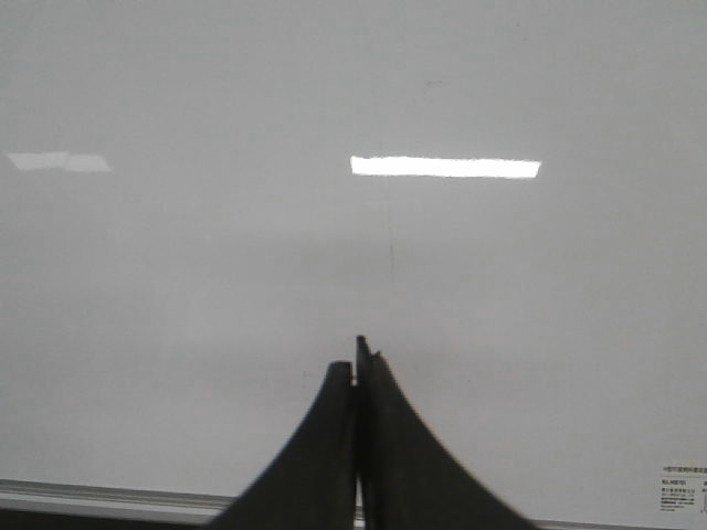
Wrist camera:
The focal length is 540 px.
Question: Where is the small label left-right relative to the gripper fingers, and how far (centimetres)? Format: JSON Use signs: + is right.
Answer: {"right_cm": 18.1}

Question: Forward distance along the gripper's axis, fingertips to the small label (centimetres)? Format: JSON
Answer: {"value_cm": 14.5}

